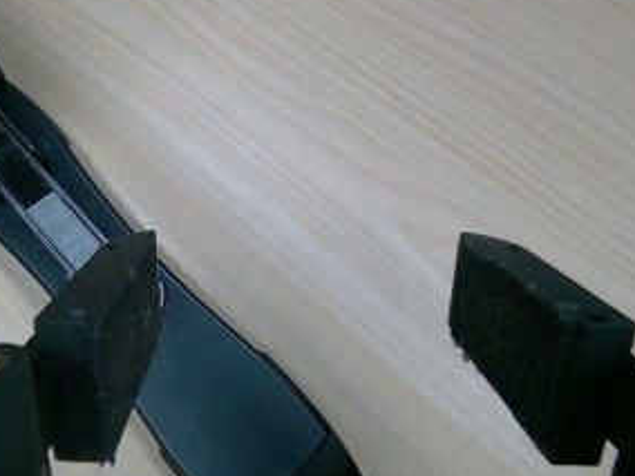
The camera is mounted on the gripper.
- viewer distance to the point at column 173, row 316: 7.0 inches.
- Euclidean distance the point at column 591, row 255 to the point at column 99, row 365: 9.0 inches.
- the point at column 52, row 173 depth: 7.3 inches.
- camera depth of the point at column 463, row 130: 9.8 inches.
- lens-to-point at column 535, row 88 distance: 10.5 inches.
